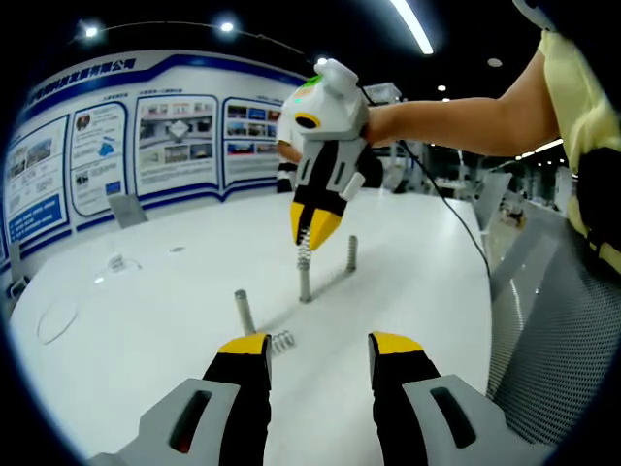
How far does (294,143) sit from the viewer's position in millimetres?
1306

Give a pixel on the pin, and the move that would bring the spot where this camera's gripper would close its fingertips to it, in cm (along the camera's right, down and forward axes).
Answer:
(306, 283), offset (-1.5, -0.3, 13.2)

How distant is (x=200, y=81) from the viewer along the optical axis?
1.469 metres

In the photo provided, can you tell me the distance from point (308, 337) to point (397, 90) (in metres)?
2.742

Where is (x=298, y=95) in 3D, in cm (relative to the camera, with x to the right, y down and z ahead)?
(-1.7, -13.8, 16.3)

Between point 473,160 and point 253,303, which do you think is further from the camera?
point 473,160

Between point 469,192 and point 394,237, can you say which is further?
point 469,192

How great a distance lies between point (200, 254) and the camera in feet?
1.308

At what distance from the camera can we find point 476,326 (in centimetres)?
17.9

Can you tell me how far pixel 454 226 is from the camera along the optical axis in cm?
59.7

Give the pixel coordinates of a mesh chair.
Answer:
[558,340]

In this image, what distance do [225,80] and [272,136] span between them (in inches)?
39.63

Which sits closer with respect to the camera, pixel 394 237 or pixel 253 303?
pixel 253 303

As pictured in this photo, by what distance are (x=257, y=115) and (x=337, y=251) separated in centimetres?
247.1

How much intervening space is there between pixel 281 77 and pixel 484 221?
2.923m

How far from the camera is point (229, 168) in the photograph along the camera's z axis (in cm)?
210.8

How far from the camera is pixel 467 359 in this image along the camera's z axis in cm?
14.0

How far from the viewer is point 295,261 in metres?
0.372

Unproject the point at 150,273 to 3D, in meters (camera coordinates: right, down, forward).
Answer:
(-0.327, 0.068, 0.306)

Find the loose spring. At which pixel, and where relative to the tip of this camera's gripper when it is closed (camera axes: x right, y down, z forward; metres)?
(282, 340), offset (-0.036, 0.042, 0.069)
